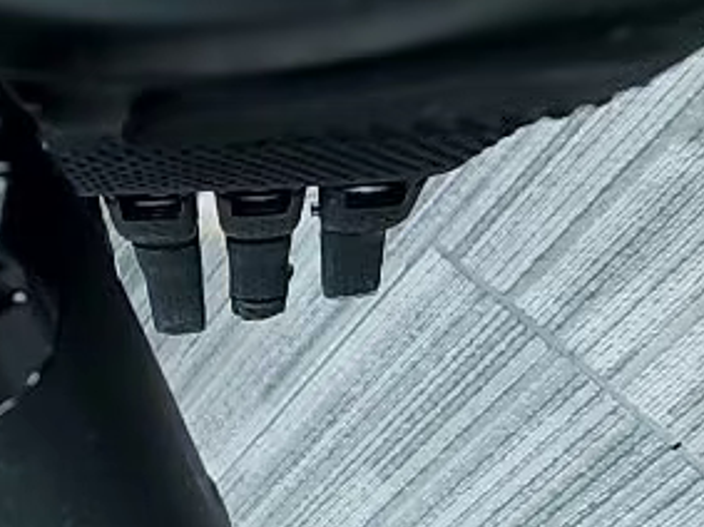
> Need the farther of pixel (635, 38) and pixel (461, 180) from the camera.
pixel (461, 180)
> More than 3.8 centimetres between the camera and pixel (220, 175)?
yes
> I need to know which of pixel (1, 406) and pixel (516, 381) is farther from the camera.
pixel (516, 381)
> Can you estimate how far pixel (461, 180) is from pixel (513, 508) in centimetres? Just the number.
25.5
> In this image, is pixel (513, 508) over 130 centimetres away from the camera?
no
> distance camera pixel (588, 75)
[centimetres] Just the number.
6.3
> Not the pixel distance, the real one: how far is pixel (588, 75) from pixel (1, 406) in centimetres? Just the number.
5.1
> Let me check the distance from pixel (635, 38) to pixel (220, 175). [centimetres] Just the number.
3.6
